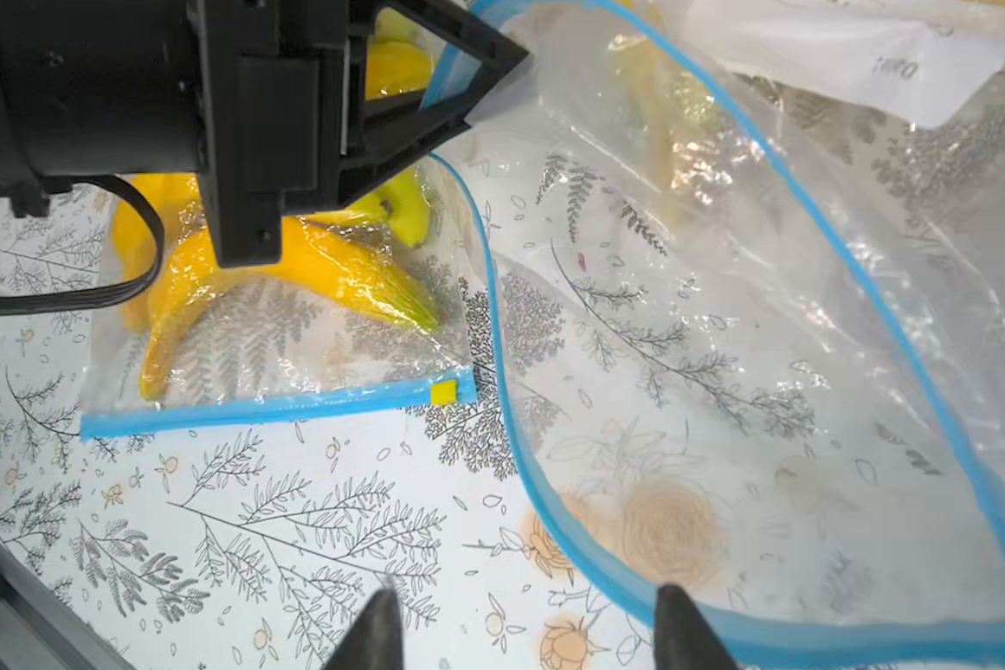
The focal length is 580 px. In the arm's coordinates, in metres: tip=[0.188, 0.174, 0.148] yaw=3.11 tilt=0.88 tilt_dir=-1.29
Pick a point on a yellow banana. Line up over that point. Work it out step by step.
Yellow banana: pixel (329, 263)
Going straight down, the gripper lands at: (653, 568)
Gap right in the image ≈ -0.141 m
Gap up in the image ≈ 0.124 m
Image right, in the arm's axes = (cos(yaw), sin(yaw)) = (cos(3.11), sin(3.11)) = (-1.000, 0.032)
Image up, in the arm's axes = (-sin(yaw), cos(yaw)) = (-0.032, -1.000)
Move = gap right × image right + gap up × image up = -0.141 × (-1.000, 0.032) + 0.124 × (-0.032, -1.000) = (0.137, -0.129) m
New position = tip + move = (0.188, 0.174) + (0.137, -0.129) = (0.325, 0.045) m
Length of the move = √(0.137² + (-0.129)²) = 0.188 m
Lined up before moving (within 0.02 m)? 0.188 ≥ 0.02, so no
